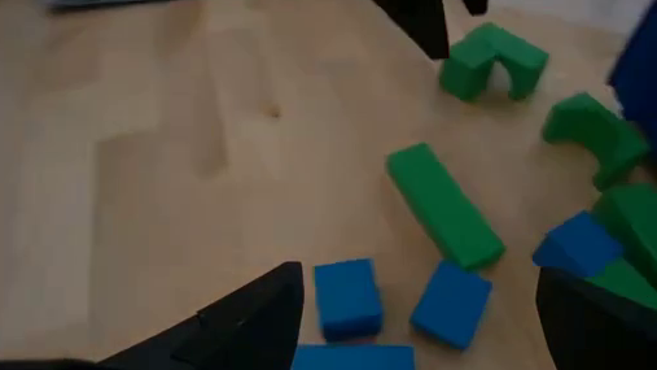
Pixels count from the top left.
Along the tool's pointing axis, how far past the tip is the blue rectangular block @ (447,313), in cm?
8 centimetres.
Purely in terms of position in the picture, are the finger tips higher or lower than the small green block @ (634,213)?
The finger tips are lower in the picture.
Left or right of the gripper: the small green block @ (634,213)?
Right!
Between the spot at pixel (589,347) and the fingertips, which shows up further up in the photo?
In the photo, the fingertips appear further up.
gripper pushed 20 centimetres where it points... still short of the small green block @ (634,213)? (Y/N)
N.
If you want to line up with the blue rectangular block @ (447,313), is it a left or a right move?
The blue rectangular block @ (447,313)? right.
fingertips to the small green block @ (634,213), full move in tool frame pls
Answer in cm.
It's 13 centimetres right, 3 centimetres down and 12 centimetres forward in the gripper's frame.
